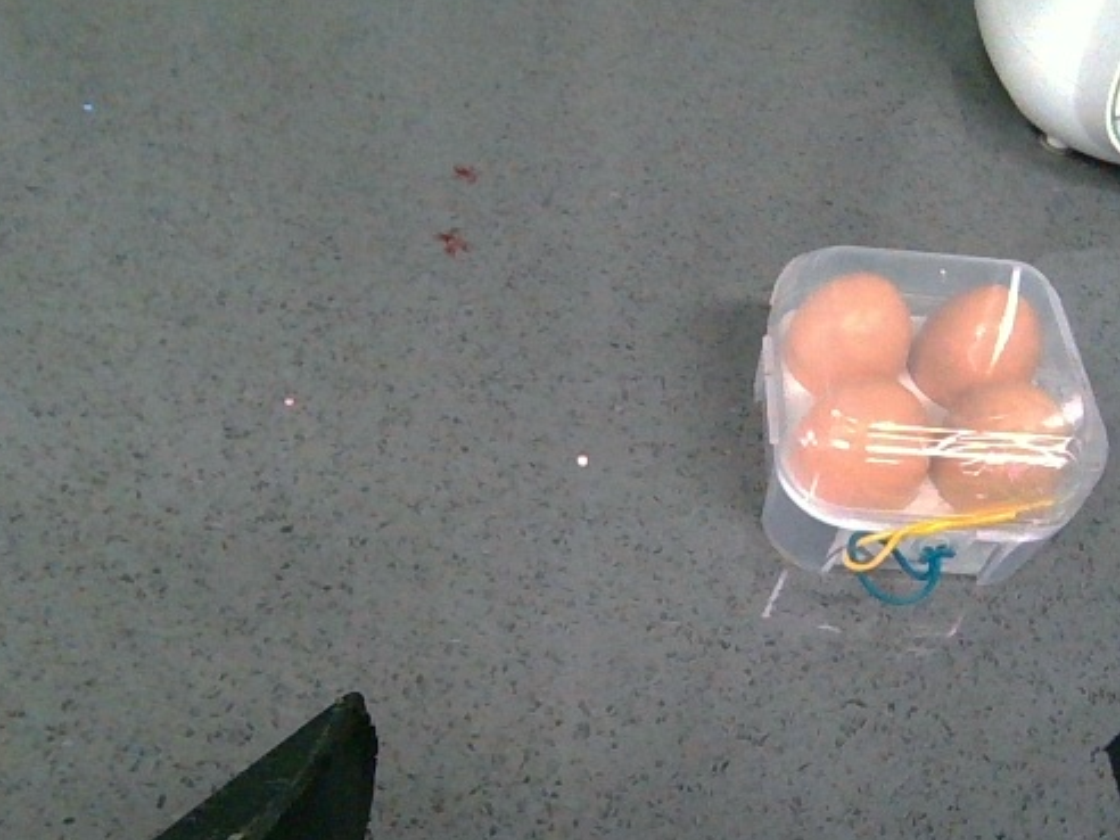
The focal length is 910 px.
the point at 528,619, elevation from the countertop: 0.0cm
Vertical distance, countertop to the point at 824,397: 5.2cm
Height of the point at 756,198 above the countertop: 0.0cm
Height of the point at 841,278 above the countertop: 6.0cm
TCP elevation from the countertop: 15.2cm
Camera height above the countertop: 24.6cm
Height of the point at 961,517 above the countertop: 3.6cm
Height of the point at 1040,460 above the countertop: 5.3cm
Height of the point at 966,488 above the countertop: 4.2cm
